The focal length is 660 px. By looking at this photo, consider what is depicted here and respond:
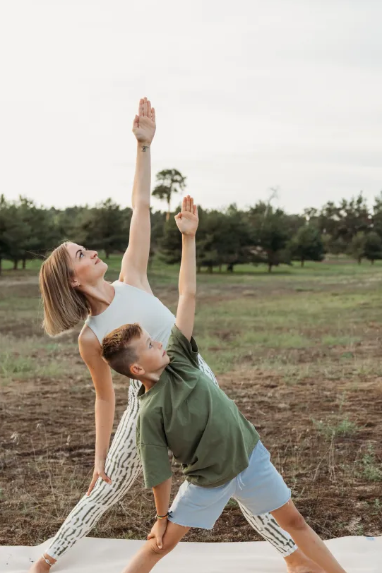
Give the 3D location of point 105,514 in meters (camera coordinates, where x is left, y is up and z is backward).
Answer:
(0.63, -1.69, -4.77)

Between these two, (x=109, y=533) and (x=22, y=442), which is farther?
(x=22, y=442)

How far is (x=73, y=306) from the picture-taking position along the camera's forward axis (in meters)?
3.22

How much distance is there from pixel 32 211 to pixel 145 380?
145ft

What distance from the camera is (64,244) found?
326 centimetres

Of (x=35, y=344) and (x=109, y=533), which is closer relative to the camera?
(x=109, y=533)

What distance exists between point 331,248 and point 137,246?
73454mm

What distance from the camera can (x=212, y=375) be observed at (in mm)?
3351

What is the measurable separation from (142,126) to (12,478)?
3.34m

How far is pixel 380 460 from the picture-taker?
19.1ft

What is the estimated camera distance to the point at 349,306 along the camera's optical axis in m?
21.6

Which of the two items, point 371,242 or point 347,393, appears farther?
point 371,242

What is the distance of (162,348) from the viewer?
9.24 ft

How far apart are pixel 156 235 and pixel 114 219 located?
8507mm

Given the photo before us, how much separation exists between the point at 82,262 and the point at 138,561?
58.5 inches

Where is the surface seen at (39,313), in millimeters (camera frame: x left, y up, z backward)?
(4962, -895, -21532)

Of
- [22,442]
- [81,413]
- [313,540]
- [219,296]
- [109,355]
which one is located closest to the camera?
[109,355]

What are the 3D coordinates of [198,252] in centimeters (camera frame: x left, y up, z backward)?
(-57, 251, -4881)

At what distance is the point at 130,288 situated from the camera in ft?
11.1

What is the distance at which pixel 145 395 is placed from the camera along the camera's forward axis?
2.91 meters

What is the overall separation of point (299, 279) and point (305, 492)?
35303 mm

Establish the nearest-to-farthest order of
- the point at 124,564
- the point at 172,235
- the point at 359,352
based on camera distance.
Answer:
the point at 124,564 < the point at 359,352 < the point at 172,235

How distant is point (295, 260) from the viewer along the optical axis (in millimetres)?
60035
